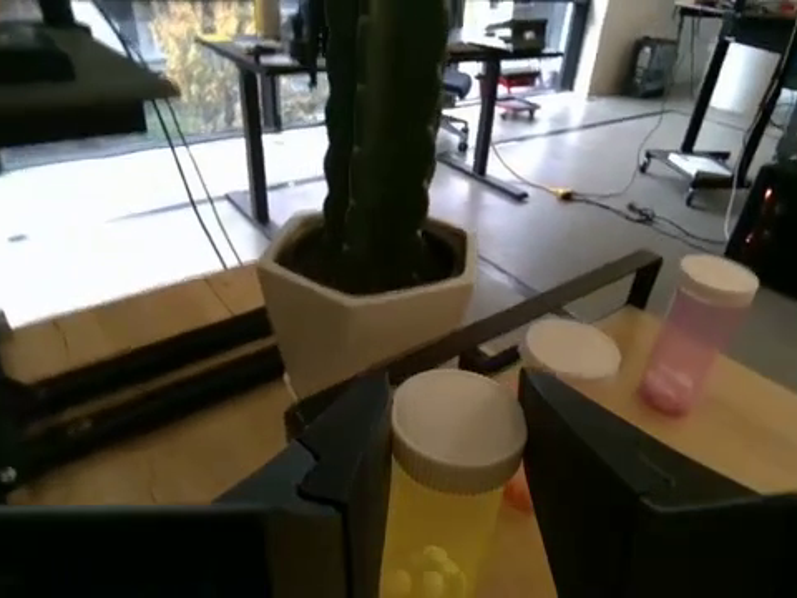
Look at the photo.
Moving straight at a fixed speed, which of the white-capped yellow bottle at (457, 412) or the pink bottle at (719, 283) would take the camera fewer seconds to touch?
the white-capped yellow bottle
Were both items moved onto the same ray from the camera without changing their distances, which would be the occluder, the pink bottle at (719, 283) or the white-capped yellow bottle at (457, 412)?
the white-capped yellow bottle
